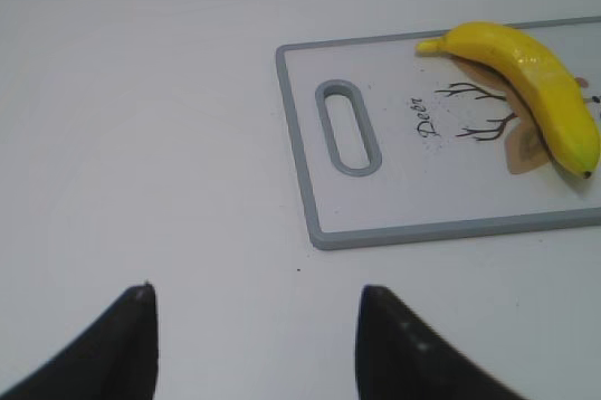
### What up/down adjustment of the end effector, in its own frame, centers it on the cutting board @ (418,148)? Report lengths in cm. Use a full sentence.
The up/down offset of the cutting board @ (418,148) from the tool axis, in gripper coordinates, is 5.6 centimeters down.

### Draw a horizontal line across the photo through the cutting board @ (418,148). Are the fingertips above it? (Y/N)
N.

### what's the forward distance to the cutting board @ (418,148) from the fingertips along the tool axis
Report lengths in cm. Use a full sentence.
Along the tool axis, the cutting board @ (418,148) sits beyond the tool tip by 32.0 centimeters.

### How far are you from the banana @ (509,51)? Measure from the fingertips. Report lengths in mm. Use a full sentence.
The banana @ (509,51) is located 430 millimeters from the end effector's fingertips.

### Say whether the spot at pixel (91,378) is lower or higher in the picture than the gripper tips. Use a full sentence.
In the picture, the spot at pixel (91,378) appears lower than the gripper tips.

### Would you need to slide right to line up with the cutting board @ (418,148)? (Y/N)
Y.

